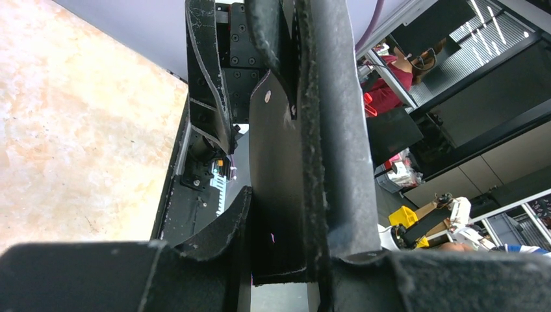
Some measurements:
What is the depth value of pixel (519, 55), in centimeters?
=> 405.2 cm.
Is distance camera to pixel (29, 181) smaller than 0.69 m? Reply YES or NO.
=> YES.
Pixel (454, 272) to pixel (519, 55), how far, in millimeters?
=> 5515 mm.
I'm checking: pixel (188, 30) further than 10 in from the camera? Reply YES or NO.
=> NO.
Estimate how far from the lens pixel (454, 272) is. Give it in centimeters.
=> 3.3 cm.
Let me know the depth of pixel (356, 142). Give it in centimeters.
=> 8.4 cm.
